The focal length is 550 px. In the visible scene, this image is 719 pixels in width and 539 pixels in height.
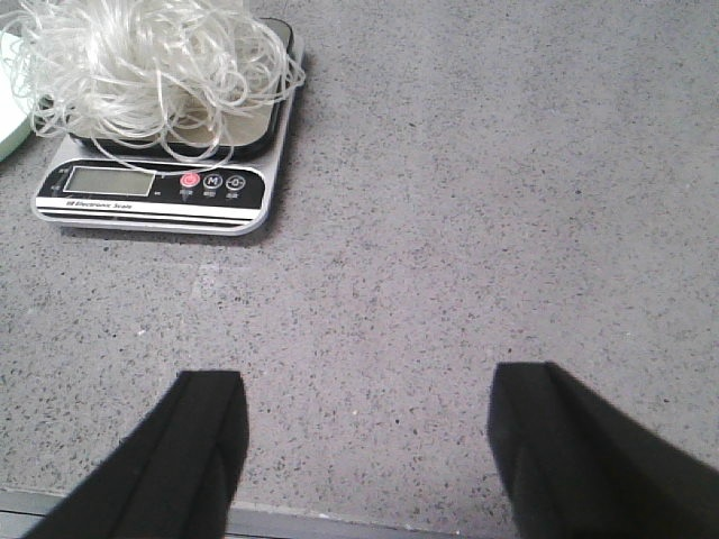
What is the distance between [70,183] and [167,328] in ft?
0.393

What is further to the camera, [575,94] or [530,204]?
[575,94]

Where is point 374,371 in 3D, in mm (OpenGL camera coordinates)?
(10, -63, -302)

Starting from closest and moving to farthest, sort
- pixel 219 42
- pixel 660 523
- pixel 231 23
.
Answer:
pixel 660 523, pixel 219 42, pixel 231 23

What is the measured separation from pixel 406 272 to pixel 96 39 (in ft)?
0.731

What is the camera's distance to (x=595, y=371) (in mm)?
301

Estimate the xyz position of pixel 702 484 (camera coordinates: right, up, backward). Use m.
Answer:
(0.043, -0.029, -0.070)

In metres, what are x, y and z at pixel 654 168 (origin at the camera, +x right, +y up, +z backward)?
(0.207, 0.061, -0.387)

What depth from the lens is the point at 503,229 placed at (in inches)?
14.07

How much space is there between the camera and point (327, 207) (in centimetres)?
36.9

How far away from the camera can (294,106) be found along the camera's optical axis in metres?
0.427

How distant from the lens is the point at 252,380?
0.981ft

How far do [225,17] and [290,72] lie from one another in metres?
0.074

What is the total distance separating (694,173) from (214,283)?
33.2cm

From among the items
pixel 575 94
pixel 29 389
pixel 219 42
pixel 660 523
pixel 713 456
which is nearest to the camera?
pixel 660 523

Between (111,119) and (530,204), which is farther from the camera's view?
(530,204)

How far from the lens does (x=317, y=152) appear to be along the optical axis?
1.308ft

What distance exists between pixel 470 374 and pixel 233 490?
8.64 inches

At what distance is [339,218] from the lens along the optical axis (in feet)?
1.192

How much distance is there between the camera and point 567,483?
77mm

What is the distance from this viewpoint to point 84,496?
2.87 inches

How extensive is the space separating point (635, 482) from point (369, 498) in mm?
212

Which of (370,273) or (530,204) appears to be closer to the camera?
(370,273)
